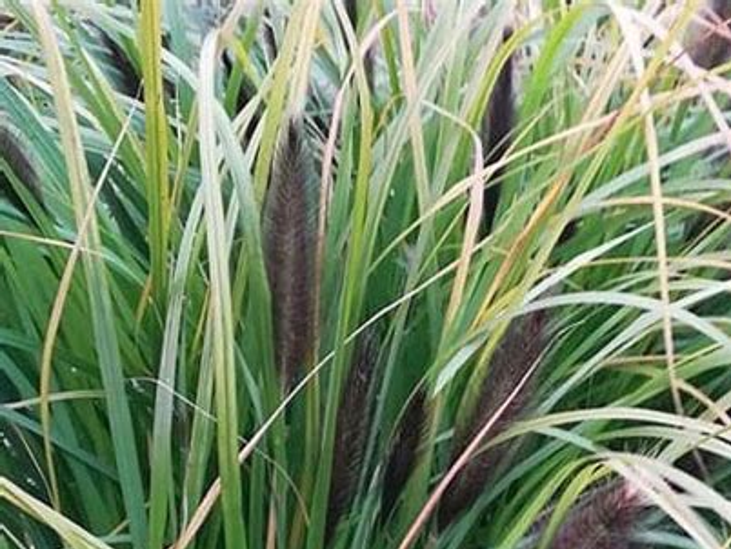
dist the slender plume tip seen at x=291, y=253 to the spot at x=268, y=528, in inches? Tell me briefly.
Approximately 6.7 inches.
Estimate, in the real 3D scene, the distance from the spot at x=622, y=229 to the spot at x=13, y=362. [inches] Tell me briefly.
I get 13.9 inches.
In this picture, how far from the camera is the slender plume tip seen at x=291, y=253, in inches? Tell me briefly.
Roughly 37.0 inches from the viewpoint.
